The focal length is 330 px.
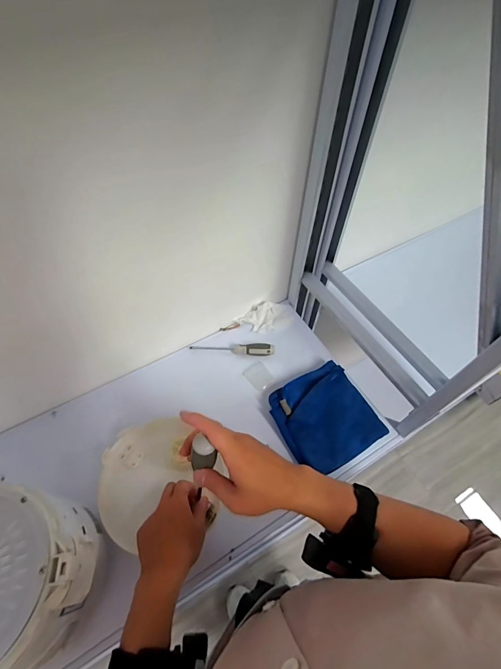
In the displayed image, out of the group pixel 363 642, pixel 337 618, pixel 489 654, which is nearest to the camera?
pixel 489 654

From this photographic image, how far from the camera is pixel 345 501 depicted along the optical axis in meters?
0.388

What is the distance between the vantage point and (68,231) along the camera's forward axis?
587 mm

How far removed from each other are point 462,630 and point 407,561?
135 millimetres

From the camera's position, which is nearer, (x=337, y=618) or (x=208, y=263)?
(x=337, y=618)

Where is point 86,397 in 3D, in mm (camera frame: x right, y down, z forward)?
(-342, 131, 694)

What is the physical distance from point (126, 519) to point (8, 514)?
177mm

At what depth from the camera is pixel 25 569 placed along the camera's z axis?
0.369m

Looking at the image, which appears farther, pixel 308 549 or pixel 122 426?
pixel 122 426

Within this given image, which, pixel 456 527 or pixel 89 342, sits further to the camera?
pixel 89 342

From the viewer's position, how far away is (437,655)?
0.216 metres

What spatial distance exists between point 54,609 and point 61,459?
0.962 feet

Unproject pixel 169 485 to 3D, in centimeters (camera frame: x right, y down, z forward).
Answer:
(-12.7, 23.9, 52.6)

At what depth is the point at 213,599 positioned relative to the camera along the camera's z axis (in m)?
1.286

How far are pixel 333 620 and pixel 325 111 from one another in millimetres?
609

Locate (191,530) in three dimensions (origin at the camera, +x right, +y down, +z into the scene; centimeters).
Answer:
(-8.1, 26.9, 45.7)

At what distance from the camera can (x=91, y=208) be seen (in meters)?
0.589

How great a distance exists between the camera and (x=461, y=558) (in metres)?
0.347

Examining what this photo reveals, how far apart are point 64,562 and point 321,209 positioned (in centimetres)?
64.9

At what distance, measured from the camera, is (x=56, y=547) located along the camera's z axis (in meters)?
0.384

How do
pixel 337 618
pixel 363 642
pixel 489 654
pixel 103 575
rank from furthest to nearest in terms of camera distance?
pixel 103 575
pixel 337 618
pixel 363 642
pixel 489 654

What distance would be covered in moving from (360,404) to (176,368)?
39.1 centimetres

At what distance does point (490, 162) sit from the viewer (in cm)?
33.5
